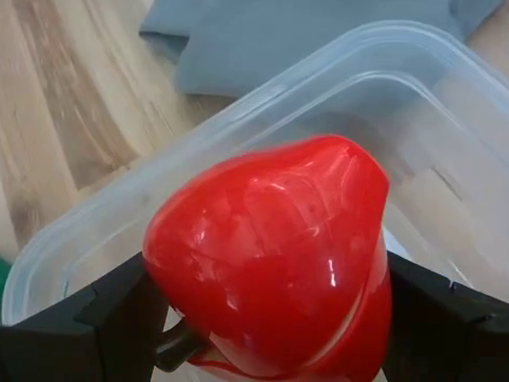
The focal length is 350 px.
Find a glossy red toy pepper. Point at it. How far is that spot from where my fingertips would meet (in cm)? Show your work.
Where the fingertips would meet: at (260, 252), depth ≈ 10.9 cm
Glossy red toy pepper: at (265, 260), depth ≈ 6.5 cm
Ahead = object depth − fingertip depth = 6.5 − 10.9 = -4.4 cm
Right of the fingertips ≈ -0.3 cm
Down from the fingertips ≈ -0.6 cm
Distance = √(ahead² + right² + down²) = √((-4.4)² + (-0.3)² + (-0.6)²) = 4.5 cm
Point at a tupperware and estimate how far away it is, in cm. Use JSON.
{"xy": [396, 89], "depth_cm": 12.4}
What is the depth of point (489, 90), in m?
0.102
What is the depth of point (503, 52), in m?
0.177
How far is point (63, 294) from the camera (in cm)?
11.8
